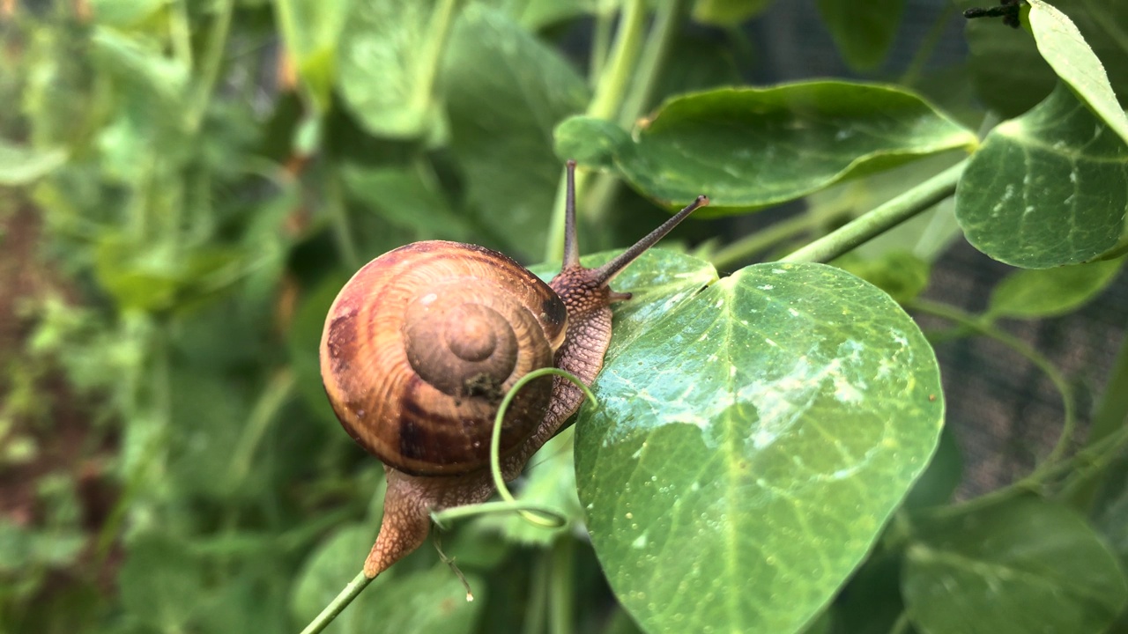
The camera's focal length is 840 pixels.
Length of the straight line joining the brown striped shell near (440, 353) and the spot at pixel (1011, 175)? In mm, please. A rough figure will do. Roughly 71 millimeters.
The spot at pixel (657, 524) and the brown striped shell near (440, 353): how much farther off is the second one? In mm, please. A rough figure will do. Roughly 22 millimeters.
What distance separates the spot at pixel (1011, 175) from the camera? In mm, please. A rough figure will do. Roughly 98 millimeters.
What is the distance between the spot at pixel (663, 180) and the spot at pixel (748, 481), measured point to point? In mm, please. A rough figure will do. Roughly 49 millimeters.
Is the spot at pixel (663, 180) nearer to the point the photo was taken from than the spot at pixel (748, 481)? No.
